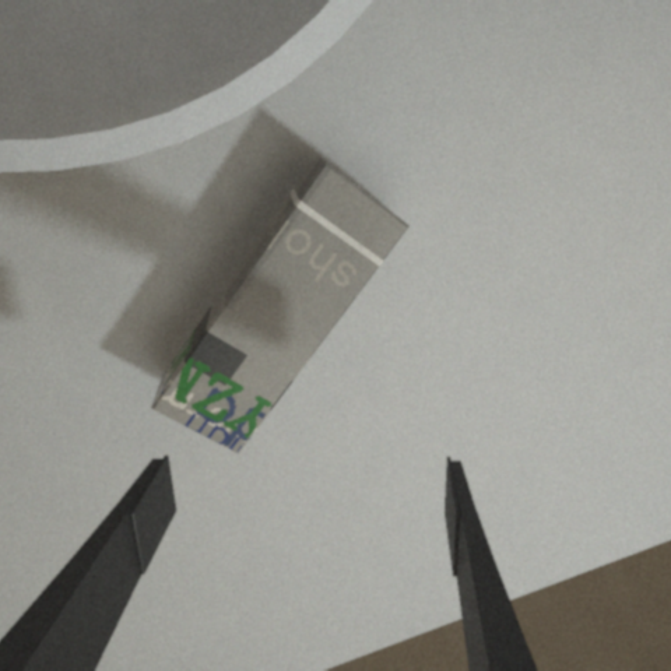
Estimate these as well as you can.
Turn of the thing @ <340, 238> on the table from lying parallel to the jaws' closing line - 52 degrees
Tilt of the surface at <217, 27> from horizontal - 56 degrees
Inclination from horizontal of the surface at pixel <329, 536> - 0 degrees
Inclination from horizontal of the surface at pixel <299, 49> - 0 degrees
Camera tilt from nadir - 22 degrees
